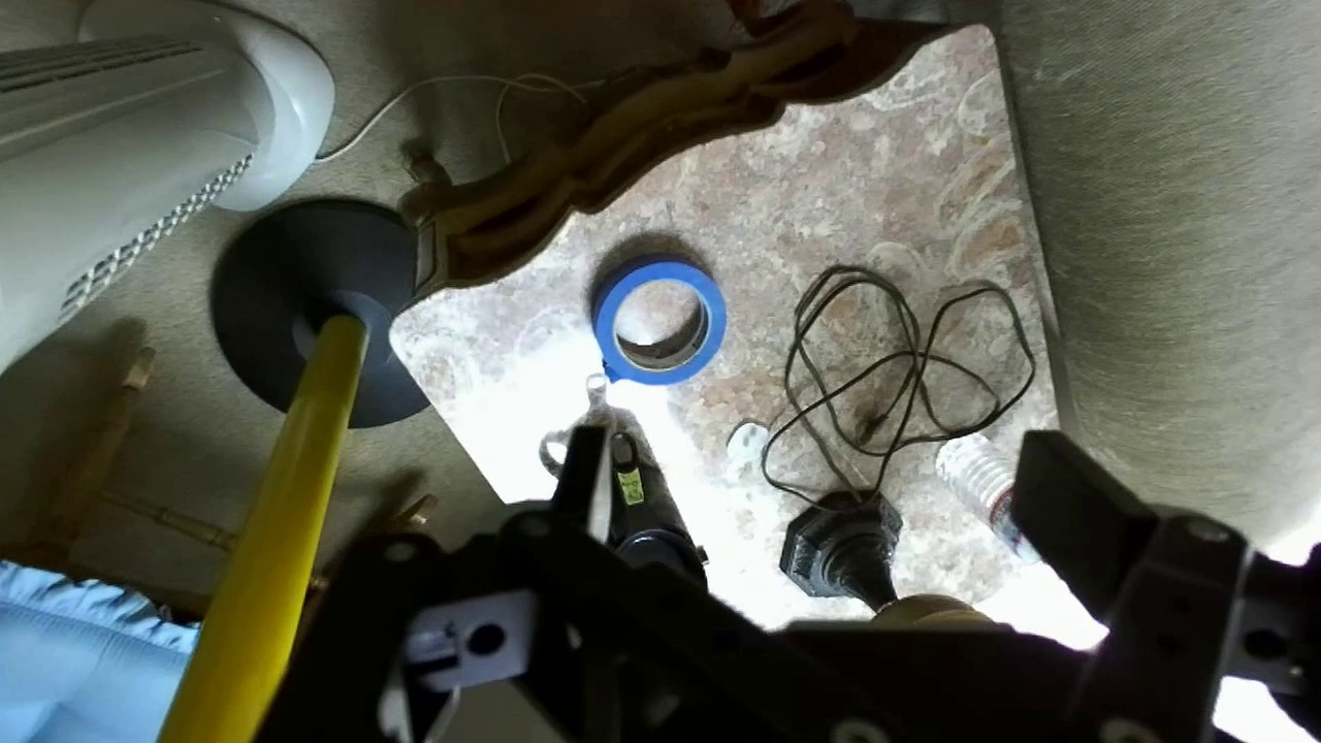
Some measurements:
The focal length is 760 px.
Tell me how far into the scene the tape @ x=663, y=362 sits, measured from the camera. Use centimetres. Roughly 63.3 cm from the viewpoint.
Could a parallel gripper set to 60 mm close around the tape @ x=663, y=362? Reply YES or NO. NO
